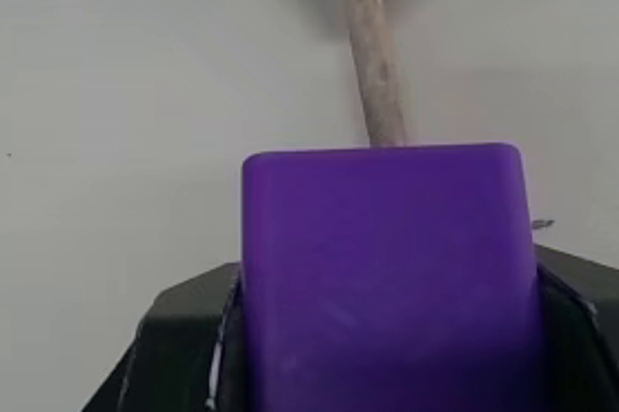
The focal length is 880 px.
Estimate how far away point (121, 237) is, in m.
0.109
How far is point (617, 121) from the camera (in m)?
0.111
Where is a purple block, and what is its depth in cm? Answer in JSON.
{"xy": [388, 292], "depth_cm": 8.0}
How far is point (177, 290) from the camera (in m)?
0.086
